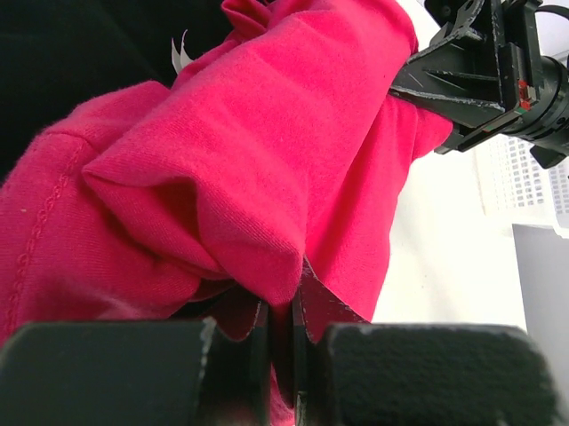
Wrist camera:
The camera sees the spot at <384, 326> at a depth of 3.4 cm.
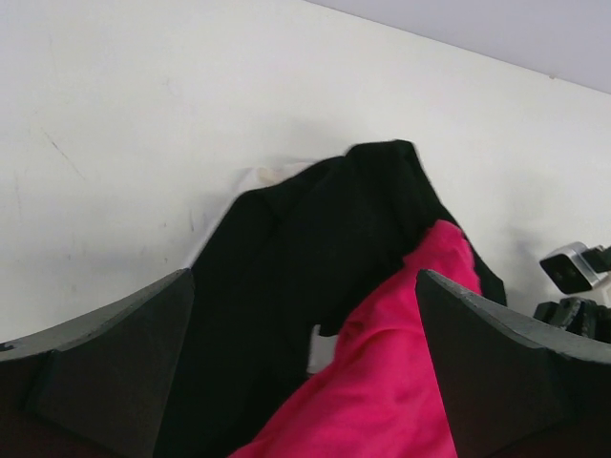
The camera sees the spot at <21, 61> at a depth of 26.0 cm.
